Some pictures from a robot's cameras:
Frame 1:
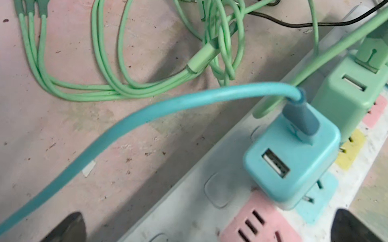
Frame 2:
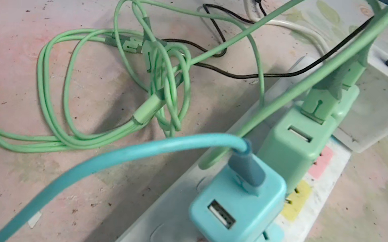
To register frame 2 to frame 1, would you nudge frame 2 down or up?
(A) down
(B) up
B
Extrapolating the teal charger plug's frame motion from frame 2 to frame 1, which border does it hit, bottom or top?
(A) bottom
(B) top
B
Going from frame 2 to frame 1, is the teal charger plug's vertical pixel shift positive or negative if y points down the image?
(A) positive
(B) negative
B
